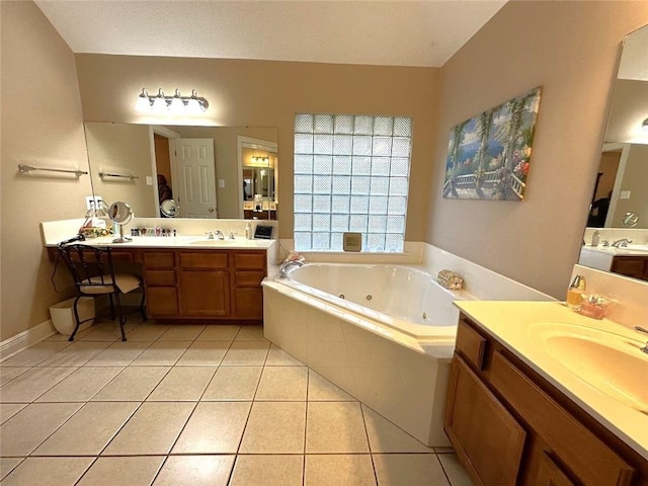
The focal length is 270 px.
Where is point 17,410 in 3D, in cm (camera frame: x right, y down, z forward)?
(-174, 95, 155)

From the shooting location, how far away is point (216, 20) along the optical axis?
2229 mm

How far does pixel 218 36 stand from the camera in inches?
92.2

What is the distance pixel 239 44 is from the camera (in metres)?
2.40

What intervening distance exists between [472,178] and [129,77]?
3175mm

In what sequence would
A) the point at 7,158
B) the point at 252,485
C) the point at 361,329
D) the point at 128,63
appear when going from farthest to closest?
the point at 128,63 > the point at 7,158 > the point at 361,329 > the point at 252,485

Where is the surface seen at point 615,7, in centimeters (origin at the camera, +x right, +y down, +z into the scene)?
(120, -97, 112)

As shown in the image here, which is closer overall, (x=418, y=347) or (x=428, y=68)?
(x=418, y=347)

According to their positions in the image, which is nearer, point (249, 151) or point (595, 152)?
point (595, 152)

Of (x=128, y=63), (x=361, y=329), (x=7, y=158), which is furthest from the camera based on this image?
(x=128, y=63)

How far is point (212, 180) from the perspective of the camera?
9.07 ft

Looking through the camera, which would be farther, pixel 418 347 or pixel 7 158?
pixel 7 158

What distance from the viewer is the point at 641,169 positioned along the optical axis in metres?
1.06

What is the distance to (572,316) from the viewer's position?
3.70ft

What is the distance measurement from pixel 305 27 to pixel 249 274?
2.14 meters

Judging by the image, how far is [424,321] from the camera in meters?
2.36

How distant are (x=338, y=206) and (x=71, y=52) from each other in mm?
2829

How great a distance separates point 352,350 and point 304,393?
1.39ft

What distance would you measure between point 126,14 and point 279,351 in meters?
3.00

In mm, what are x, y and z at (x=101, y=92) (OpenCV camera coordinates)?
(-2112, -1429, 2586)

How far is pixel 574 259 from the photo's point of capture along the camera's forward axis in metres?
1.28

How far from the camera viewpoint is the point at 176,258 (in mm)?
2375

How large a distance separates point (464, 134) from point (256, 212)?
2.00m
